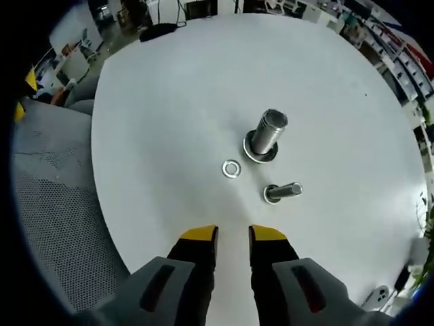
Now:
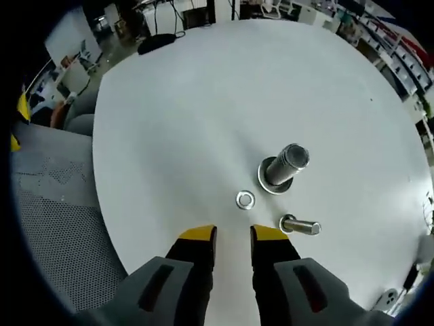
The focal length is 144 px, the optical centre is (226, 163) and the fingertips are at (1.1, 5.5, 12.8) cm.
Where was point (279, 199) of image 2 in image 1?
[265, 170]
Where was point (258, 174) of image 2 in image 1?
[243, 144]
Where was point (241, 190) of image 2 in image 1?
[228, 160]
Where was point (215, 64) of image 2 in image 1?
[213, 53]
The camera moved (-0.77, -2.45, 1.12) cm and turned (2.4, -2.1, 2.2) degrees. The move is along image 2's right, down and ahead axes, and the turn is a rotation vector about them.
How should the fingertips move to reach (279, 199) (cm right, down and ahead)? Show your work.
Same point in image 1: (265, 170)
Lens distortion: too large to triangulate
Estimated depth ~ 14.0 cm
Right of the camera ~ 5.5 cm
Down from the camera ~ 3.8 cm
From the fingertips = (right, down, depth) - fingertips = (5.5, 3.8, 14.0) - (1.1, 5.5, 12.8) = (4.4, -1.7, 1.2) cm
Would closing now pinch that exact spot? maybe
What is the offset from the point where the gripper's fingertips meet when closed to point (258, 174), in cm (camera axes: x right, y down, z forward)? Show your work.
Same point in image 1: (243, 144)
Lens distortion: small
With the camera's turn undone = (243, 144) rotated by (-2.4, 2.1, -2.2) degrees = (248, 149)
Parallax in y = 149 - 174 = -25 px
Pixels from centre = 149 - 163 = -14 px
Depth = (focal length * move down - pixels from centre * move ahead) / parallax = (144 * (-2.45) - (-14) * 1.12) / (-25) = (-352.8 - (-15.68)) / (-25) = -337.12 / (-25) = 13.5 cm
Right of the camera = (x - centre x) * depth / focal length = (258 - 226) * 13.5 / 144 = 3.0 cm
Down from the camera = (y - centre y) * depth / focal length = (174 - 163) * 13.5 / 144 = 1.0 cm
From the fingertips = (right, down, depth) - fingertips = (3.0, 1.0, 13.5) - (1.1, 5.5, 12.8) = (1.9, -4.5, 0.7) cm
Would closing now pinch that exact spot? no
